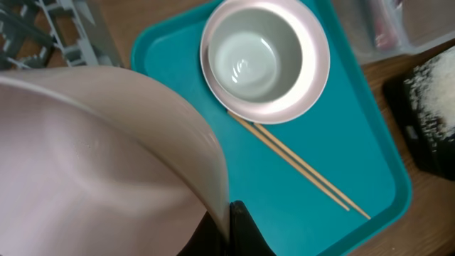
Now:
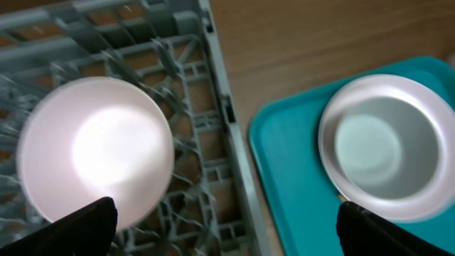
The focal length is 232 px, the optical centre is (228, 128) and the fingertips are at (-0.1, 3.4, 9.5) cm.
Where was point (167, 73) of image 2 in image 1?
[23, 4]
